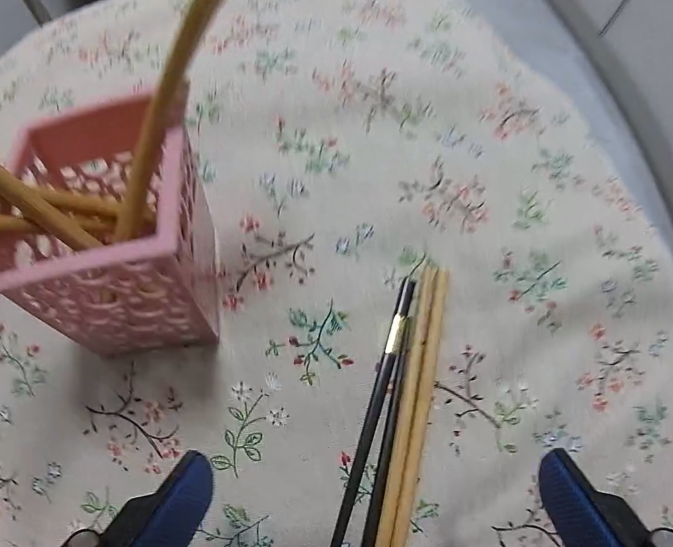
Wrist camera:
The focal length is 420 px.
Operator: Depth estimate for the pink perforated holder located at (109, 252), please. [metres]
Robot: Approximately 0.109 m
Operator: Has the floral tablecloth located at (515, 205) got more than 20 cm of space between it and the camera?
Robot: Yes
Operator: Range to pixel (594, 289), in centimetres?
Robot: Approximately 22.4 cm
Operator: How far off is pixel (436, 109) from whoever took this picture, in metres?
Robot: Approximately 0.278 m
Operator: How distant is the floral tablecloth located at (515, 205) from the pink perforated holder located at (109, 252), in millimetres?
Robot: Approximately 234 mm
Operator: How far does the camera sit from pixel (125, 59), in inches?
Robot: Approximately 10.9 in
